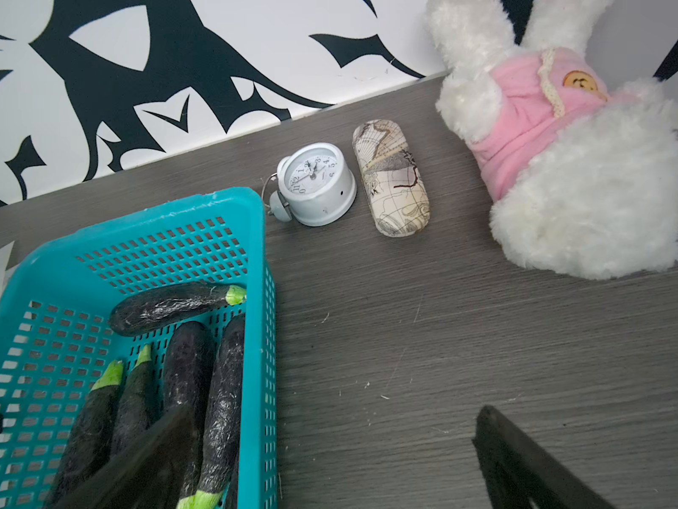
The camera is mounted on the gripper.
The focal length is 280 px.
How far off are the gripper fingertips from the plush toy, in metres? Leave out the unit.
0.227
Please say if the white alarm clock is on the left or right of the tool.
left
Is the gap between the fingertips and the eggplant @ [154, 308] smaller than 0.1 meters?
No
How much lateral travel brings the tool tip in line with the teal basket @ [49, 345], in metres?
0.291 to the left
How far must the jaws travel forward to reach the level of the white alarm clock, in metres? Leave out the unit.
0.236
How much distance separates the camera from the teal basket, in metres? Leave out the unit.
0.282
